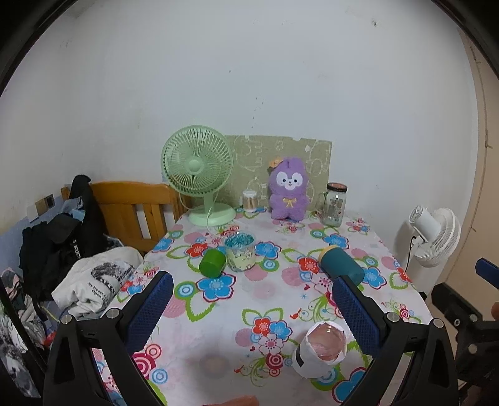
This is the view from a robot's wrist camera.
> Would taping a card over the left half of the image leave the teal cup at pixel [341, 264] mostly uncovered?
yes
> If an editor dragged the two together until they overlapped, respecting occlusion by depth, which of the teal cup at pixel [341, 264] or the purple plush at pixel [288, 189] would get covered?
the purple plush
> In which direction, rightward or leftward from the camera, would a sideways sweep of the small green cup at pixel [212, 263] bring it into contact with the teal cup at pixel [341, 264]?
rightward
